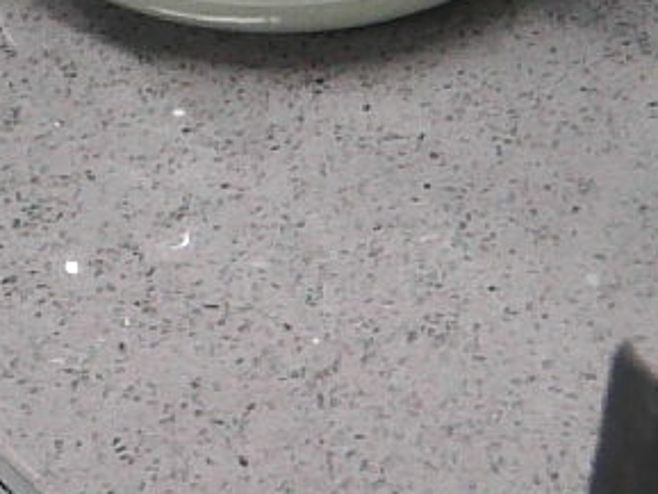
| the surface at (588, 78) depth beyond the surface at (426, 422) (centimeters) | 6 |
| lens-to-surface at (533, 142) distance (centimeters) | 35 |
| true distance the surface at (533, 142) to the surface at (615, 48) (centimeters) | 5 |
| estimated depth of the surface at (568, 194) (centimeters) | 34 |
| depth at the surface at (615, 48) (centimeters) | 37 |
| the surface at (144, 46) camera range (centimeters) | 36 |
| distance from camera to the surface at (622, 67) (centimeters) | 37 |
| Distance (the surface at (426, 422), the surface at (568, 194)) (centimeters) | 9 |
